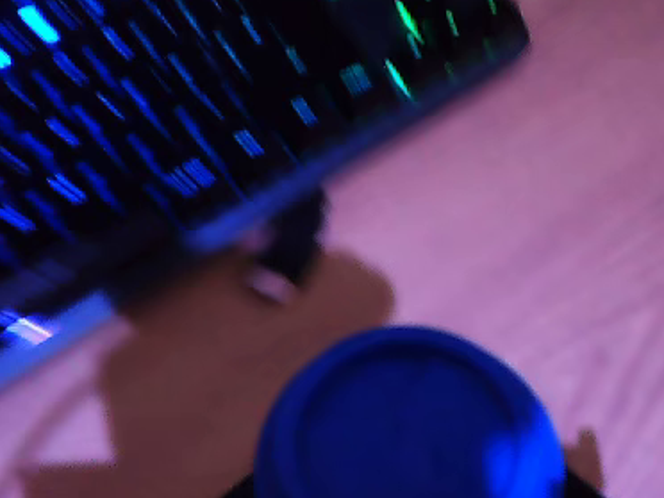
(1) Find the bright-blue coffee capsule and give the pixel. Format: JSON
Solution: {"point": [406, 493]}
(2) What depth would a depth sensor at the camera report for the spot at <138, 322> in millimeters? Format: JSON
Solution: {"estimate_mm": 303}
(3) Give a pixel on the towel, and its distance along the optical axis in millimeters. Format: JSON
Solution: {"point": null, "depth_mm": null}
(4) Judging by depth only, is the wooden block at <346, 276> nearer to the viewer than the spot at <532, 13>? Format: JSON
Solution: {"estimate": null}
(5) Say whether the spot at <513, 304> is located less than 200 mm from the camera that shot this. Format: JSON
Solution: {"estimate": false}
